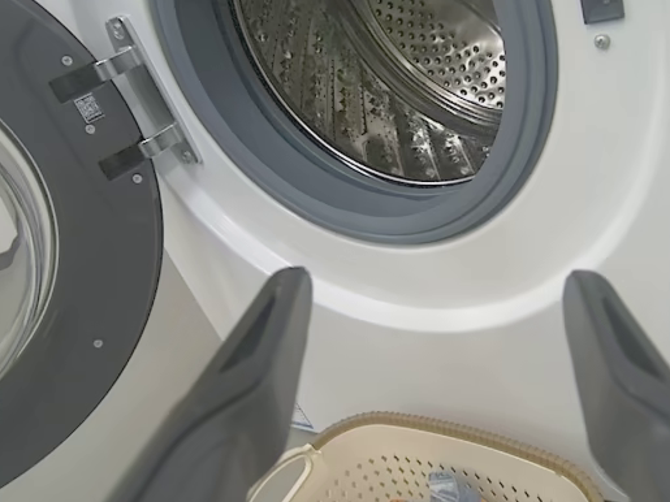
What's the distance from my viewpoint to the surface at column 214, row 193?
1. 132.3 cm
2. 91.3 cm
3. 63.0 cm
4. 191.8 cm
3

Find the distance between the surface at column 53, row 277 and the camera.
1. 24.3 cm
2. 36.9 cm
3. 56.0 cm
3

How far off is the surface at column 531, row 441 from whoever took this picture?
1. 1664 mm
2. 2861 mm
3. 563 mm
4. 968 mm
3

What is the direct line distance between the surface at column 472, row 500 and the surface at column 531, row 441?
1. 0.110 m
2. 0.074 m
2

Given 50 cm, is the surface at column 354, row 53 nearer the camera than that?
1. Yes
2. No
2

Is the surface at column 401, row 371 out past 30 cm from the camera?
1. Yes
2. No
1

